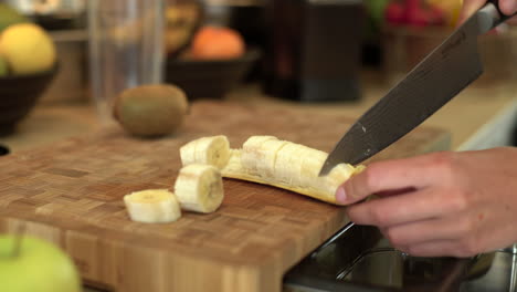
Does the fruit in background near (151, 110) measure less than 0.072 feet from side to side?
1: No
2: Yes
1
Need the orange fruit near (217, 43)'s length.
0.2 feet
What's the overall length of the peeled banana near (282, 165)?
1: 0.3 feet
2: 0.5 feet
2
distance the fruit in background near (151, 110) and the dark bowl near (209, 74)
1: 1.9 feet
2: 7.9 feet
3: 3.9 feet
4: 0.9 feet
4
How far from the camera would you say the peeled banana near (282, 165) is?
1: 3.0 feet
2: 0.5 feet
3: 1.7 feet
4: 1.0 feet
1
